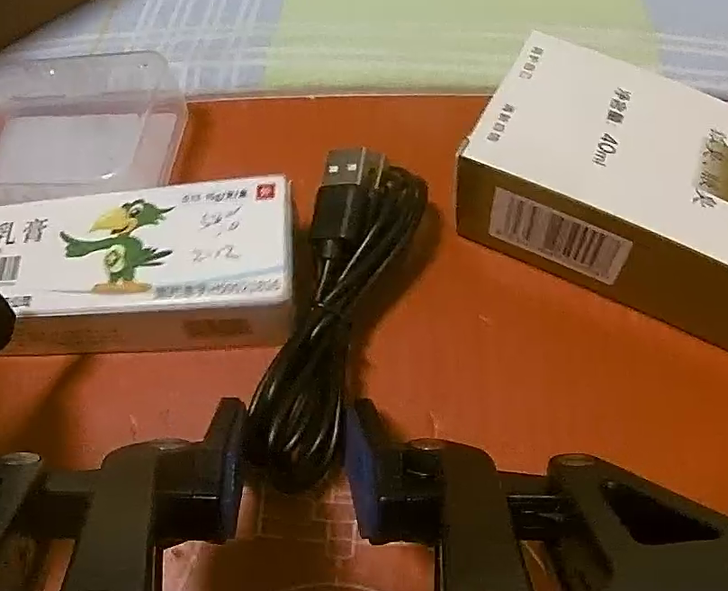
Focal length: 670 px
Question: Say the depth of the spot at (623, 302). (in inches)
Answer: 7.2in.

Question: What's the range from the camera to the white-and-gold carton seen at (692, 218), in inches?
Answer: 6.2in.

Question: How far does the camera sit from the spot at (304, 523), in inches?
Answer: 6.3in.

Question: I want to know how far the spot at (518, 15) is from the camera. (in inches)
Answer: 9.4in.

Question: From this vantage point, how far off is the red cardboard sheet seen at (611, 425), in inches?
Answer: 6.7in.

